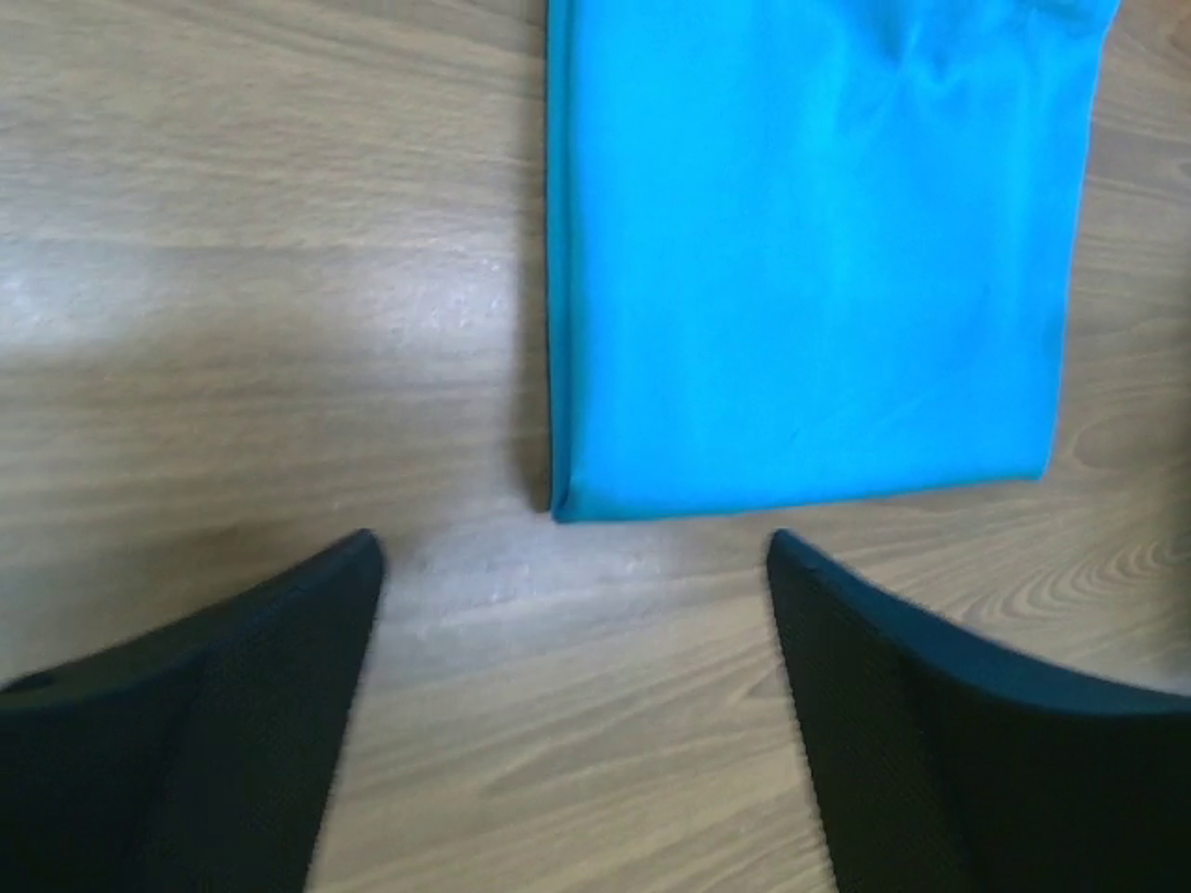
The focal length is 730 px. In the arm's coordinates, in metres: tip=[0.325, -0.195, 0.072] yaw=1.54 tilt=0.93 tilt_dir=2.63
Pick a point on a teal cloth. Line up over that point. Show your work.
Teal cloth: at (816, 196)
Where the gripper would land: (472, 513)
Gap right in the picture ~ 0.110 m
Gap up in the picture ~ 0.094 m
Picture right, in the arm's axes = (cos(yaw), sin(yaw)) = (cos(1.54), sin(1.54)) = (0.031, 1.000)
Picture up, in the arm's axes = (-sin(yaw), cos(yaw)) = (-1.000, 0.031)
Move = gap right * picture right + gap up * picture up = 0.110 * (0.031, 1.000) + 0.094 * (-1.000, 0.031) = (-0.091, 0.113) m
New position = tip + move = (0.325, -0.195) + (-0.091, 0.113) = (0.234, -0.082) m
Distance to move = sqrt((-0.091)**2 + 0.113**2) = 0.145 m
Lined up to begin with (within 0.02 m)? 0.145 >= 0.02, so no
